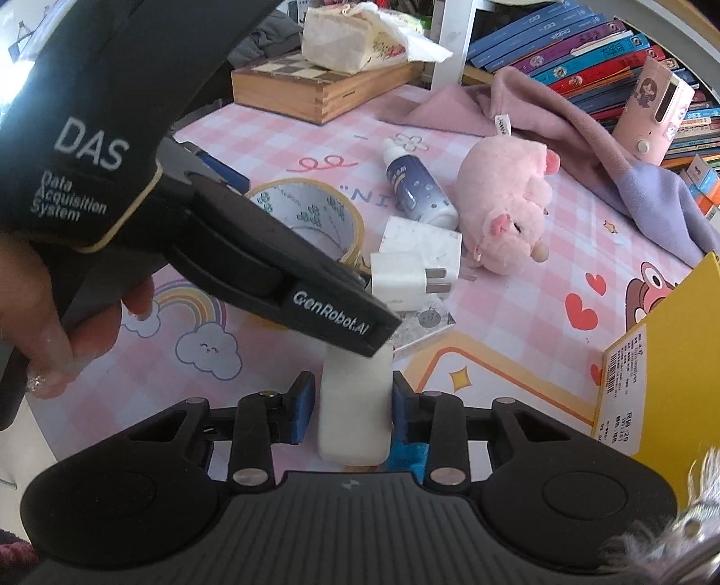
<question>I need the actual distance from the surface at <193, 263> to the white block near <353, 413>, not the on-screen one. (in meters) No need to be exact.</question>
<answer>0.08</answer>
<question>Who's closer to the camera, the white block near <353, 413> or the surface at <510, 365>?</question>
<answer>white block near <353, 413></answer>
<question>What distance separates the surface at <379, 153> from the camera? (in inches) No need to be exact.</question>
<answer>12</answer>
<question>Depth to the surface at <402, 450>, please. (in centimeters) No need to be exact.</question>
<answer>12</answer>
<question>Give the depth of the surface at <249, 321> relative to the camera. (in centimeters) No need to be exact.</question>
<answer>19</answer>
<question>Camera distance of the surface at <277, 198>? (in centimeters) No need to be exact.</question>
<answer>21</answer>
